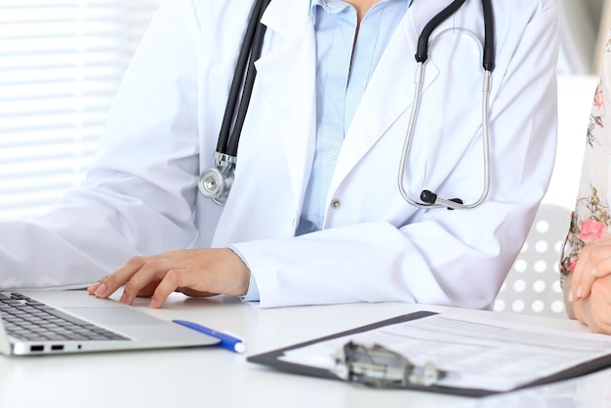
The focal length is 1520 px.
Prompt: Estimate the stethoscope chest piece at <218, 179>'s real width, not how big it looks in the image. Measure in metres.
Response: Approximately 0.043 metres

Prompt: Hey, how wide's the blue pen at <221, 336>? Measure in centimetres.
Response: Approximately 1.3 centimetres

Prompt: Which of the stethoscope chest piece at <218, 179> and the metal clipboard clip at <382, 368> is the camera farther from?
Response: The stethoscope chest piece

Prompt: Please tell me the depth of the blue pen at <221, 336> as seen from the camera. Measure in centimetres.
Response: Approximately 155.6 centimetres

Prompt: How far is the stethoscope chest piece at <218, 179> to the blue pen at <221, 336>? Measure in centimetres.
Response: Approximately 49.0 centimetres

